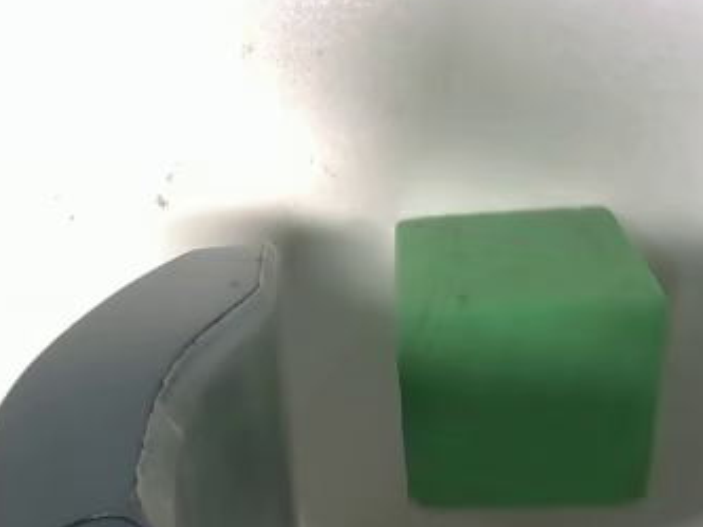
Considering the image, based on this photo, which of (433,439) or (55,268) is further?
(55,268)

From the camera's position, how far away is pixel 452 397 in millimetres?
133

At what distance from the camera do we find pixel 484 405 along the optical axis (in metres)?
0.133

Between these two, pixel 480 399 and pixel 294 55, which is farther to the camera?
pixel 294 55

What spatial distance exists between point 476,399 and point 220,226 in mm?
65

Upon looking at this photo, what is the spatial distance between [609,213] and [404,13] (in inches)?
2.05

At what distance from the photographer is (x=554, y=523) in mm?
192

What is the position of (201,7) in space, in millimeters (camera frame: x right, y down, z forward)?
(-27, -46, 151)

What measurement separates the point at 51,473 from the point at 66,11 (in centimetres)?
10.3

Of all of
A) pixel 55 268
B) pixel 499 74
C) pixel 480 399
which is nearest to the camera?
pixel 480 399

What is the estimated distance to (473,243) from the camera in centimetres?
15.0

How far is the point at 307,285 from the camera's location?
171 millimetres

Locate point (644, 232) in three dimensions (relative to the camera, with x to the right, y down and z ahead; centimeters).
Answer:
(5.5, -0.6, 16.3)

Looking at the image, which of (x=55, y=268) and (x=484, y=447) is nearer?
(x=484, y=447)

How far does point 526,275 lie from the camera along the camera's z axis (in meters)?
0.136

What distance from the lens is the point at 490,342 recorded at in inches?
5.06

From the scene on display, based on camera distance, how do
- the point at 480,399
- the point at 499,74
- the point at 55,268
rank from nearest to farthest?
the point at 480,399
the point at 499,74
the point at 55,268

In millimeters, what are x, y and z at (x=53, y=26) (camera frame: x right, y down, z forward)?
(-56, -44, 153)

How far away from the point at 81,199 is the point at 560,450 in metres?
0.104

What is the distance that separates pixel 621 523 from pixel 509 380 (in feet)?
0.269

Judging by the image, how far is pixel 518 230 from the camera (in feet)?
0.503

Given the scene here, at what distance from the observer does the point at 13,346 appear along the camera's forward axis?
0.181 metres
